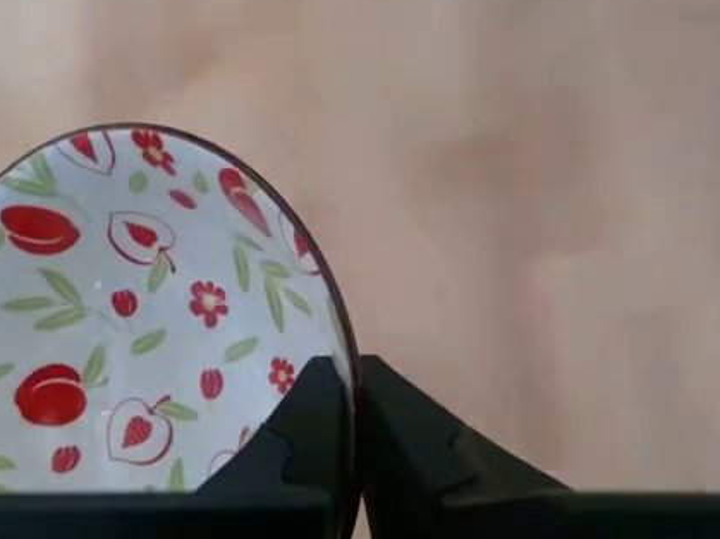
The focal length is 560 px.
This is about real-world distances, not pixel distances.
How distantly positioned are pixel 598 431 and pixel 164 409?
0.230 m

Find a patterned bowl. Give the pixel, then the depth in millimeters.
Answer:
(115, 311), 147 millimeters

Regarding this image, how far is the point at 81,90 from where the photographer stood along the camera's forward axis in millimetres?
412

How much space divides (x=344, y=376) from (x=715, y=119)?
1.009 feet

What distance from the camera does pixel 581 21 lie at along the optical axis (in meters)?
0.345

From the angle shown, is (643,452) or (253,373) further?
(643,452)

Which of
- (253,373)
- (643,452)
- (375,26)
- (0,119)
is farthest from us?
(0,119)

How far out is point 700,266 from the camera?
30.0 cm

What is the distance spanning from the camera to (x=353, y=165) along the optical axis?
351mm

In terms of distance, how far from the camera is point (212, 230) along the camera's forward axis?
134mm

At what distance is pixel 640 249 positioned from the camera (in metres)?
0.308

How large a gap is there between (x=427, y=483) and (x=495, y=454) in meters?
0.011

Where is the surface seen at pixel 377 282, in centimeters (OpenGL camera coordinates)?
(0.9, -0.8, -33.0)

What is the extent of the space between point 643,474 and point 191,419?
0.781 ft

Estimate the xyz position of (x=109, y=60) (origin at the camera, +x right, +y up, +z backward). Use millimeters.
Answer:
(-193, 161, -413)

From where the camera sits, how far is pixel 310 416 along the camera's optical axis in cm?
7.7

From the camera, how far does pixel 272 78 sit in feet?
1.244

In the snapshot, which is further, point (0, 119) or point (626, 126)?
point (0, 119)
